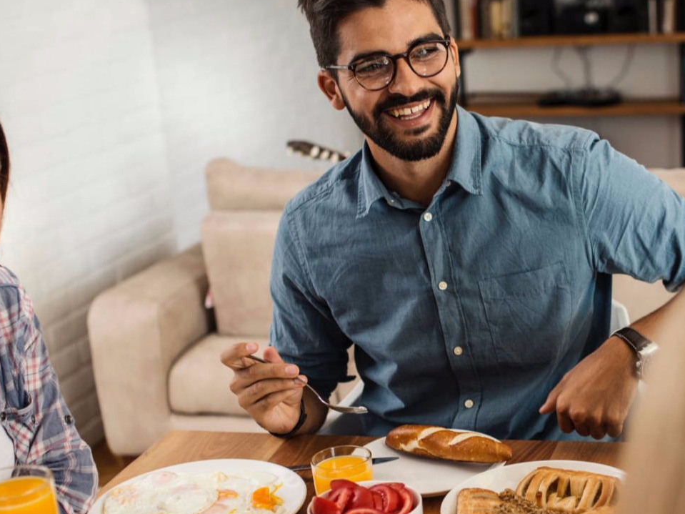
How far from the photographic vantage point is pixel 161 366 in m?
3.63

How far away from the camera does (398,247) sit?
2.05 m

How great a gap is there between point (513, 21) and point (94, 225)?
3.52m

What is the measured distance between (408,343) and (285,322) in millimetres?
270

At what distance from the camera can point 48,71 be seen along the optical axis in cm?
399

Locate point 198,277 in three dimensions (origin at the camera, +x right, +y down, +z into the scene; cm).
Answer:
(-49, 7, 390)

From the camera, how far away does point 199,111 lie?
515 centimetres

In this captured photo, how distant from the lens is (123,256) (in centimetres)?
441

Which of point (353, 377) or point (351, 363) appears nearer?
point (353, 377)

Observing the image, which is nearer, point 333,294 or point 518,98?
point 333,294

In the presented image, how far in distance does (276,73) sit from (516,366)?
4.26 m

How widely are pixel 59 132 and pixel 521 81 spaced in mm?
3830

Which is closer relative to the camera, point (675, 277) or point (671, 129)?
point (675, 277)

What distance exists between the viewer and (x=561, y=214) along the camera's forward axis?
2.00 meters

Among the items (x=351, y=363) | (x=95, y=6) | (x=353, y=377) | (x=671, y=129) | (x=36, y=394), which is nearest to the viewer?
(x=36, y=394)

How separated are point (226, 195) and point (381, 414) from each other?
190 cm

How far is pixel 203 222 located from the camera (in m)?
3.69

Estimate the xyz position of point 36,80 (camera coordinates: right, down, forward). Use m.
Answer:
(-1.02, -0.59, 3.92)

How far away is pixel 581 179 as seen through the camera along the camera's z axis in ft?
6.54

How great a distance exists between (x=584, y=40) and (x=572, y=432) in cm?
510

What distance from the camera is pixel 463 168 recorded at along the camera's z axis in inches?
79.0

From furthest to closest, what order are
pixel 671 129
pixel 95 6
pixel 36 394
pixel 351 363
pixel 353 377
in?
pixel 671 129
pixel 95 6
pixel 351 363
pixel 353 377
pixel 36 394

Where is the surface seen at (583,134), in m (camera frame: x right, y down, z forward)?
(0.44, -0.23, 2.05)
